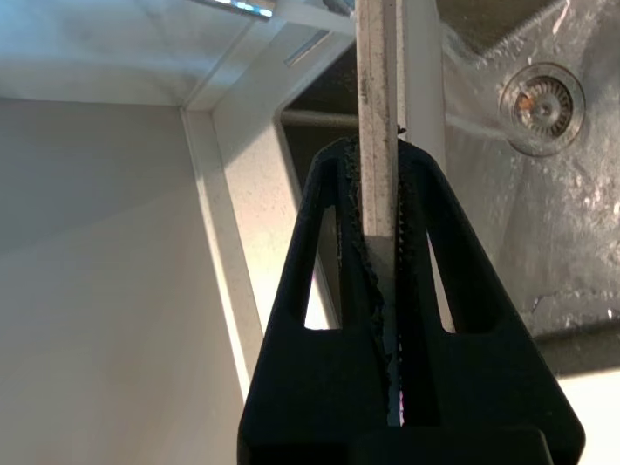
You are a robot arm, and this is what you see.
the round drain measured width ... 104 mm
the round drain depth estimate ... 694 mm
